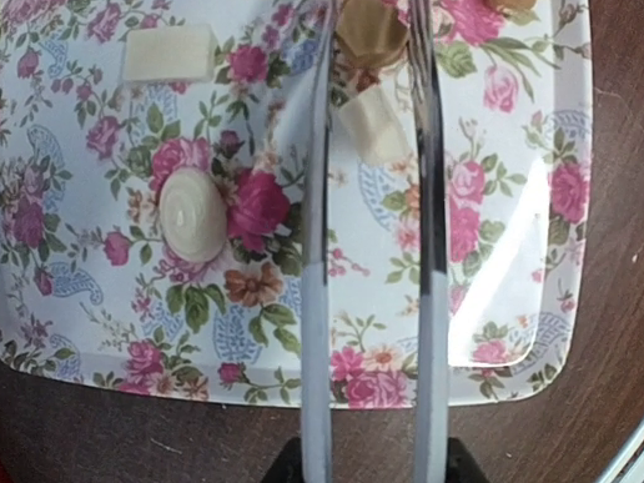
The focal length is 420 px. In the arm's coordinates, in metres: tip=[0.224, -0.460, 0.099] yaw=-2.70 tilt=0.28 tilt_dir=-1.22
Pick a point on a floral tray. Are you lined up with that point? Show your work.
Floral tray: at (508, 302)
Where the gripper would land: (368, 337)
Gap right in the image ≈ 0.061 m
Gap up in the image ≈ 0.014 m
Image right, in the arm's axes = (cos(yaw), sin(yaw)) = (cos(-2.70), sin(-2.70)) = (-0.904, -0.427)
Image up, in the arm's axes = (-sin(yaw), cos(yaw)) = (0.427, -0.904)
Move = gap right · image right + gap up · image up = 0.061 · (-0.904, -0.427) + 0.014 · (0.427, -0.904) = (-0.049, -0.039) m
New position = tip + move = (0.224, -0.460) + (-0.049, -0.039) = (0.175, -0.499) m
Distance to move = √((-0.049)² + (-0.039)²) = 0.063 m
Lined up (within 0.02 m)? 0.063 ≥ 0.02, so no
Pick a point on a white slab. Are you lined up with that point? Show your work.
White slab: at (167, 53)
Where the gripper would land: (368, 337)
Gap right in the image ≈ -0.077 m
Gap up in the image ≈ 0.116 m
Image right, in the arm's axes = (cos(yaw), sin(yaw)) = (cos(-2.70), sin(-2.70)) = (-0.904, -0.427)
Image up, in the arm's axes = (-sin(yaw), cos(yaw)) = (0.427, -0.904)
Move = gap right · image right + gap up · image up = -0.077 · (-0.904, -0.427) + 0.116 · (0.427, -0.904) = (0.119, -0.072) m
New position = tip + move = (0.224, -0.460) + (0.119, -0.072) = (0.343, -0.532) m
Distance to move = √(0.119² + (-0.072)²) = 0.139 m
Lined up (within 0.02 m)? 0.139 ≥ 0.02, so no
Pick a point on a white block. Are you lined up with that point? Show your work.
White block: at (378, 129)
Where the gripper would land: (368, 337)
Gap right in the image ≈ 0.002 m
Gap up in the image ≈ 0.083 m
Image right, in the arm's axes = (cos(yaw), sin(yaw)) = (cos(-2.70), sin(-2.70)) = (-0.904, -0.427)
Image up, in the arm's axes = (-sin(yaw), cos(yaw)) = (0.427, -0.904)
Move = gap right · image right + gap up · image up = 0.002 · (-0.904, -0.427) + 0.083 · (0.427, -0.904) = (0.034, -0.076) m
New position = tip + move = (0.224, -0.460) + (0.034, -0.076) = (0.258, -0.536) m
Distance to move = √(0.034² + (-0.076)²) = 0.083 m
Lined up (within 0.02 m)? 0.083 ≥ 0.02, so no
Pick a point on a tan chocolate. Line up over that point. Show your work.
Tan chocolate: at (370, 30)
Where the gripper would land: (368, 337)
Gap right in the image ≈ -0.001 m
Gap up in the image ≈ 0.120 m
Image right, in the arm's axes = (cos(yaw), sin(yaw)) = (cos(-2.70), sin(-2.70)) = (-0.904, -0.427)
Image up, in the arm's axes = (-sin(yaw), cos(yaw)) = (0.427, -0.904)
Move = gap right · image right + gap up · image up = -0.001 · (-0.904, -0.427) + 0.120 · (0.427, -0.904) = (0.052, -0.108) m
New position = tip + move = (0.224, -0.460) + (0.052, -0.108) = (0.276, -0.568) m
Distance to move = √(0.052² + (-0.108)²) = 0.120 m
Lined up already (within 0.02 m)? 0.120 ≥ 0.02, so no
